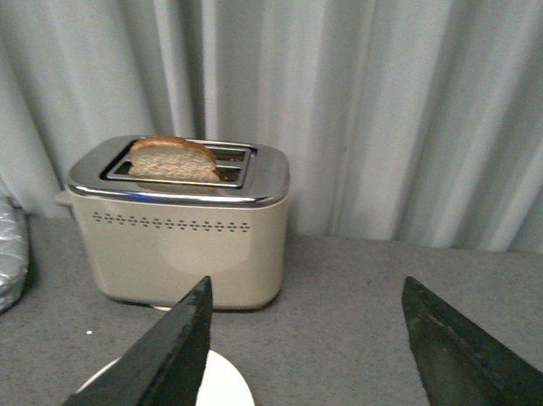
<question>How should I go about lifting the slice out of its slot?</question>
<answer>Grip it gently by the exposed upper part and pull straight up, so it doesn't tear or crumble.</answer>
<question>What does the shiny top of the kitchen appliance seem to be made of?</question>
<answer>Polished metal</answer>
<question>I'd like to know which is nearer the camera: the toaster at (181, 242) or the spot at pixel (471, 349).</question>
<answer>The spot at pixel (471, 349)</answer>
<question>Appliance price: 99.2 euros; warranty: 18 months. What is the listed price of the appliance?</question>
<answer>The appliance is listed at 99.2 euros.</answer>
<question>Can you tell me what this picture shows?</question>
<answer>A cream toaster with a slice of bread in it stands on a grey surface in front of pale curtains, with a white round object and two dark gripper fingers in the foreground.</answer>
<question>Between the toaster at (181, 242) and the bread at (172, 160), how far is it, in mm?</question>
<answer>91 millimetres</answer>
